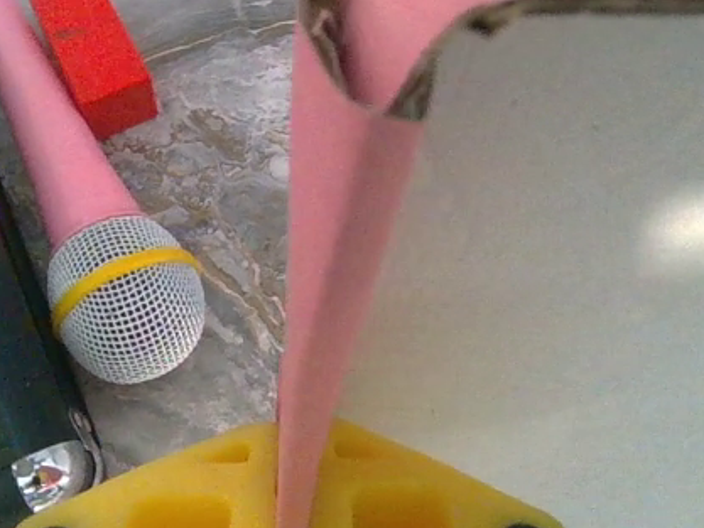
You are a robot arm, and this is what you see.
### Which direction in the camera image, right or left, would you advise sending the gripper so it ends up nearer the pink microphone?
left

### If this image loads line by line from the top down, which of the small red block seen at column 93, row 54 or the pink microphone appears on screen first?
the small red block

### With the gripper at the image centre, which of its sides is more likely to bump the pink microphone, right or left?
left

